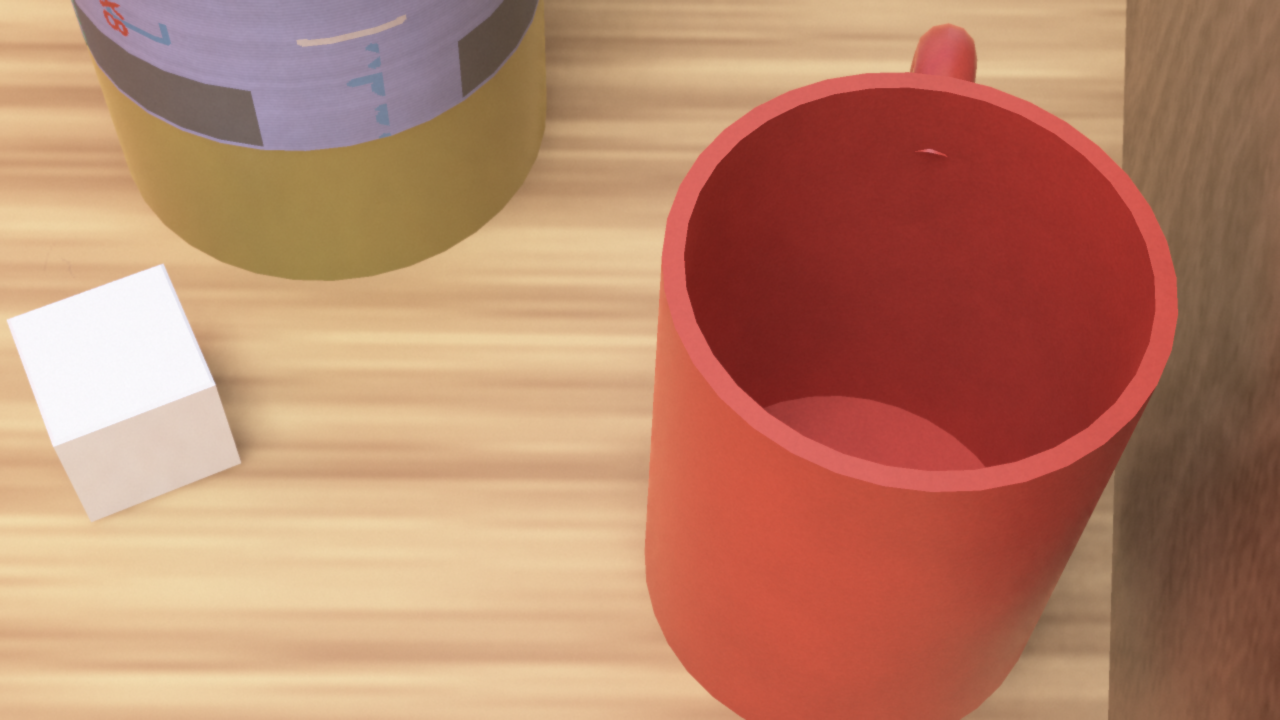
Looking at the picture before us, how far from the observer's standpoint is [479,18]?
31.2 cm

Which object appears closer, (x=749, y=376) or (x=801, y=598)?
(x=801, y=598)

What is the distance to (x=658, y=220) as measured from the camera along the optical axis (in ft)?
1.184

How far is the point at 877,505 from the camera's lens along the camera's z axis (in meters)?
0.230

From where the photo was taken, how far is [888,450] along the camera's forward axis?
1.077 ft

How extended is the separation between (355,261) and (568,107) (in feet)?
0.198

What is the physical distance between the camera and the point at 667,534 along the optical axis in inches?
11.14

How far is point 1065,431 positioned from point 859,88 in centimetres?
6.9

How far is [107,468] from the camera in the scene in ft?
1.015

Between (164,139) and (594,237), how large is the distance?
0.085 m

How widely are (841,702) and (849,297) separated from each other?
0.069 metres

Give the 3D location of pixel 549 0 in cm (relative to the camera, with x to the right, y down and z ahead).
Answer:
(-2.0, -7.9, 39.3)

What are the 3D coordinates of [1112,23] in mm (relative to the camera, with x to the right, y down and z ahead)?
(104, -74, 393)

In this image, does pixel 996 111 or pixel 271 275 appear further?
pixel 271 275

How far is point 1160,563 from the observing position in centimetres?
28.5

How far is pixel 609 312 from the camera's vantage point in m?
0.348

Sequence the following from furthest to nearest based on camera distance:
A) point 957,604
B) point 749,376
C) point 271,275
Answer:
point 271,275 → point 749,376 → point 957,604
